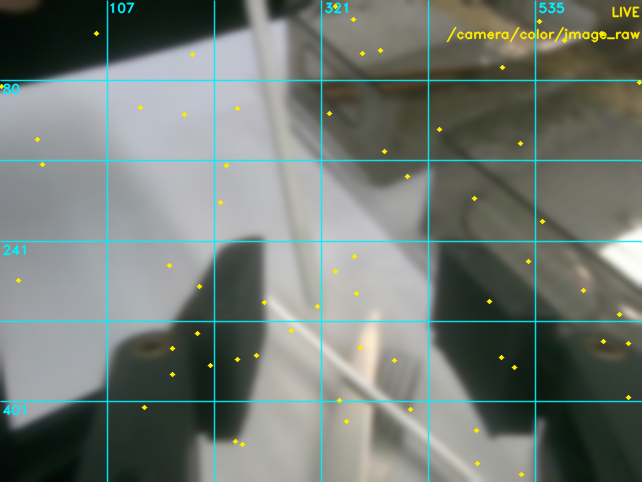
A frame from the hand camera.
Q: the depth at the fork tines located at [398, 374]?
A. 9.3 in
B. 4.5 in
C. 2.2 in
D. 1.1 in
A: A
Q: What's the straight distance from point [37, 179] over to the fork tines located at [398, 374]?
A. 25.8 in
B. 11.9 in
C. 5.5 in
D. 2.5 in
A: B
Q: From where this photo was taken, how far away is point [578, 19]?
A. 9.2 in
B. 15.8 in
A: B
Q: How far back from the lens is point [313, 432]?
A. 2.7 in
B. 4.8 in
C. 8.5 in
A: C
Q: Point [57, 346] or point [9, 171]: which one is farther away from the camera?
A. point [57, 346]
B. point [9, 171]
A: B
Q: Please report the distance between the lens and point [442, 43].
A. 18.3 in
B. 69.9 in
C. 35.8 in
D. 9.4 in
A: A
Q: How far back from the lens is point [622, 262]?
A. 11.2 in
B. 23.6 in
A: A
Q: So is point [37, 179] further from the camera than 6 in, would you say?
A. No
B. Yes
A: B
